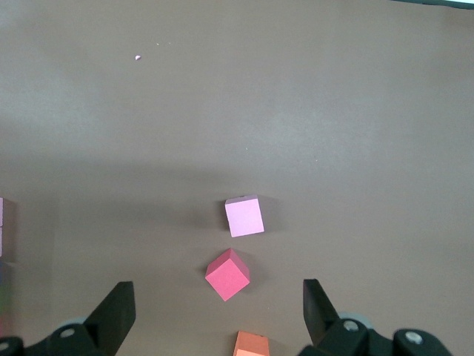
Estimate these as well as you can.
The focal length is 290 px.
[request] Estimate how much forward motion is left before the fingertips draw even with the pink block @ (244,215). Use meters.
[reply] 0.341 meters
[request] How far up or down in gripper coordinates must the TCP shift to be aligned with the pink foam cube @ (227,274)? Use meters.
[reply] down by 0.151 meters
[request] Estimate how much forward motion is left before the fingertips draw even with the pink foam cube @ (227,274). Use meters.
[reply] 0.337 meters
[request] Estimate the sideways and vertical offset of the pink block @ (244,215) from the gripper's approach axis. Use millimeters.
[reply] right by 25 millimeters / down by 44 millimeters
